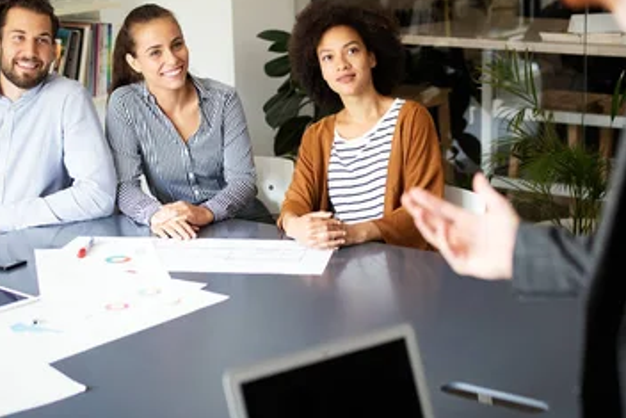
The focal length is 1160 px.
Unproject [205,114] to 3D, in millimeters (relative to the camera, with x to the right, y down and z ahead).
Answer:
(-334, -294, 3662)

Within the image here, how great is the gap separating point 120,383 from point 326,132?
1554 millimetres

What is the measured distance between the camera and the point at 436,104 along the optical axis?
5149 mm

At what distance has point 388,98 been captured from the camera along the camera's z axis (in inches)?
137

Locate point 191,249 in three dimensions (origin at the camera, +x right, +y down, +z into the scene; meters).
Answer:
(-0.30, 0.10, 2.89)

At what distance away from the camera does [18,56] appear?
3.55m

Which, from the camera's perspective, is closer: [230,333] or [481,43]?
[230,333]

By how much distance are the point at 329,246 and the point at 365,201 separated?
579mm

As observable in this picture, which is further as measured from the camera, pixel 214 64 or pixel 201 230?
pixel 214 64

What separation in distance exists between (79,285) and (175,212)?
0.51m

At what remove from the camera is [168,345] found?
2201 mm

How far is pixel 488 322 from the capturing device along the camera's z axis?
7.29 feet

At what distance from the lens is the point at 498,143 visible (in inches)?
200

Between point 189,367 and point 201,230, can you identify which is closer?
point 189,367

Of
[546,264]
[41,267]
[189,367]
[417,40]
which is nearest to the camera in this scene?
[546,264]

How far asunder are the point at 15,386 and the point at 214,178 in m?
1.71

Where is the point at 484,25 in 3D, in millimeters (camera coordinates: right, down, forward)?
(744, -795, 5027)

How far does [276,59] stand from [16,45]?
1478mm

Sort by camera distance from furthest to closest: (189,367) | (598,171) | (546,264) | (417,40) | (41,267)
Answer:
(417,40) → (598,171) → (41,267) → (189,367) → (546,264)

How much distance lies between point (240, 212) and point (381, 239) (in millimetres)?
688

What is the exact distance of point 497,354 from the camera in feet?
6.76

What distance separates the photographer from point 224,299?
2.46 metres

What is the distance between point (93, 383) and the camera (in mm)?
2040
